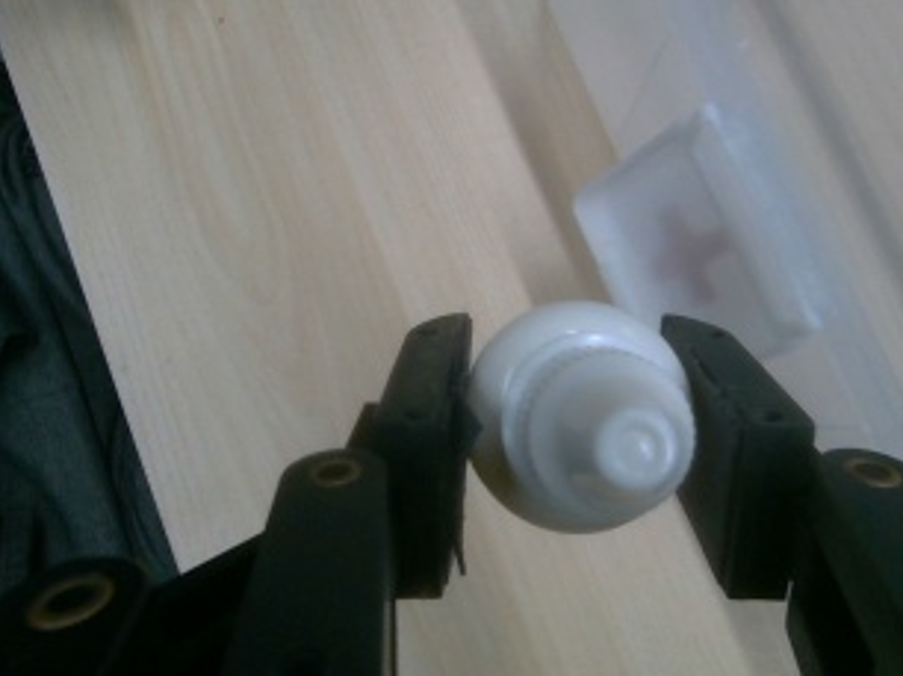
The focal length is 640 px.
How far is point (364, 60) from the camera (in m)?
0.260
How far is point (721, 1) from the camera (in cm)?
27.1
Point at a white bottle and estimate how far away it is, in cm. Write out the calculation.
Position in the image: (582, 417)
Opposite edges: (476, 417), (692, 417)
Apparent span = 692 − 476 = 216 px
Real span ≈ 2.8 cm
Depth = focal length × real span ÷ apparent span = 640 × 2.8 ÷ 216 = 8.3 cm
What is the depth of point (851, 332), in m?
0.256
